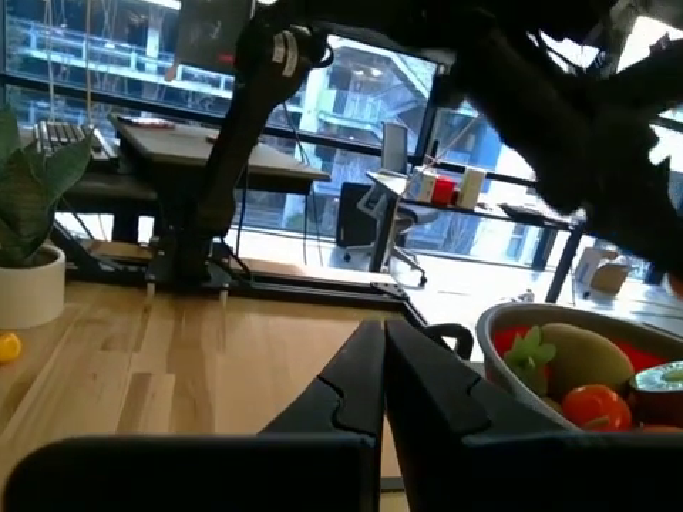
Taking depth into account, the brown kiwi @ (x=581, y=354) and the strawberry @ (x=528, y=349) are 3 centimetres apart.
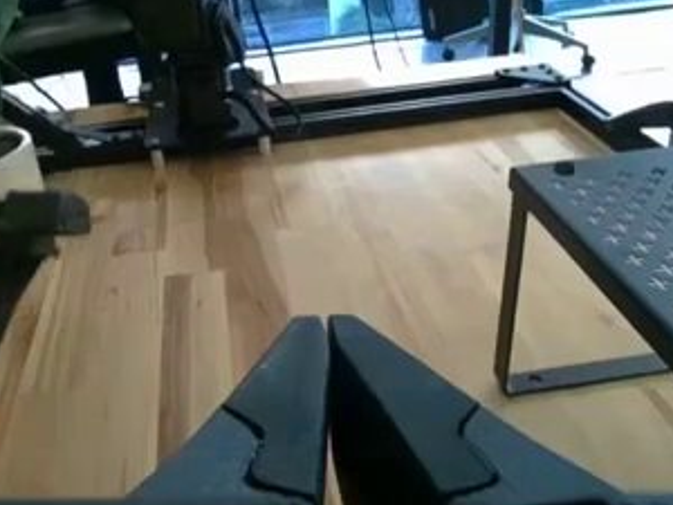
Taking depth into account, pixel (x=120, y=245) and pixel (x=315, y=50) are 315 centimetres apart.
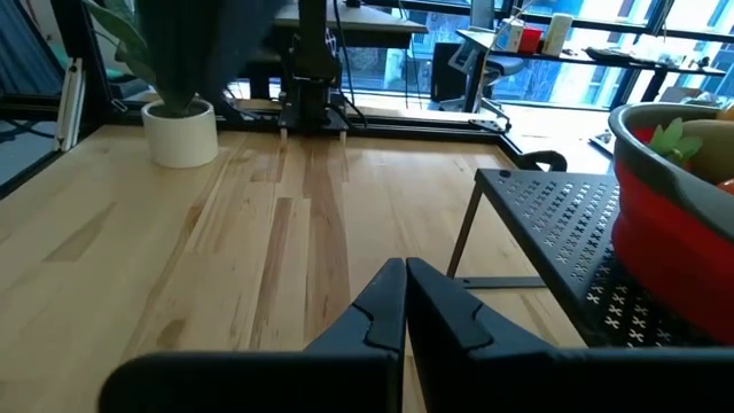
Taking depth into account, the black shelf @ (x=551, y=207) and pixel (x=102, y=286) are 40 centimetres apart.
